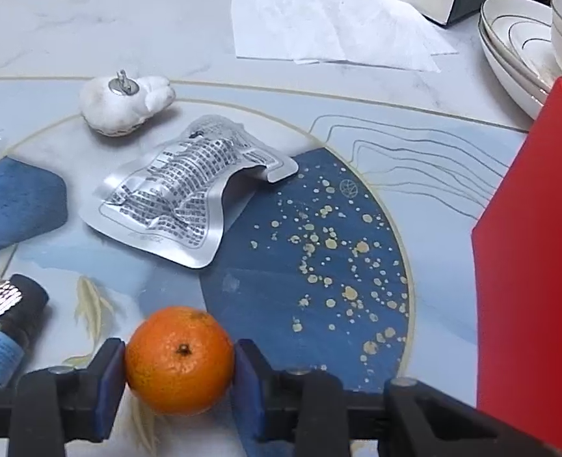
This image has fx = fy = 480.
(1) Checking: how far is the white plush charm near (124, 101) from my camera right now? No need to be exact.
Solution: 10 inches
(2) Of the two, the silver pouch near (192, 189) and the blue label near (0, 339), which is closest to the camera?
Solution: The blue label
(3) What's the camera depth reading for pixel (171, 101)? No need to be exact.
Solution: 11 inches
